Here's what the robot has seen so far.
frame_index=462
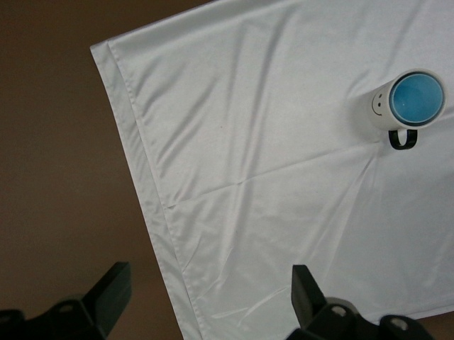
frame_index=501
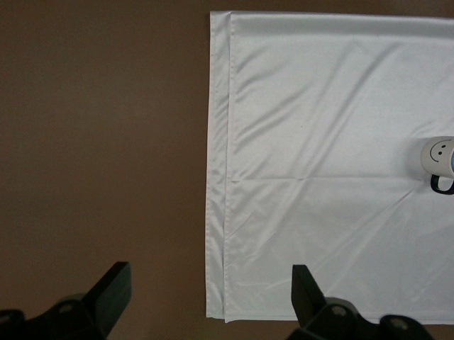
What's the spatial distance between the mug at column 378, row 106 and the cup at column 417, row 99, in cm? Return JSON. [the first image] {"result_cm": 6.9}
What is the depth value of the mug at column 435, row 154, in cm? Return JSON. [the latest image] {"result_cm": 56.6}
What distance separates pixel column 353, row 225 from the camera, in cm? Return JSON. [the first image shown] {"result_cm": 53.6}
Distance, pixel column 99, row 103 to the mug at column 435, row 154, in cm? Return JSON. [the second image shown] {"result_cm": 71.0}
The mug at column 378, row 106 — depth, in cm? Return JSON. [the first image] {"result_cm": 46.6}
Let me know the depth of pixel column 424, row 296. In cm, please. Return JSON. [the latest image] {"result_cm": 66.4}
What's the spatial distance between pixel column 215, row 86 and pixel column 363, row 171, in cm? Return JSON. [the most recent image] {"result_cm": 37.9}
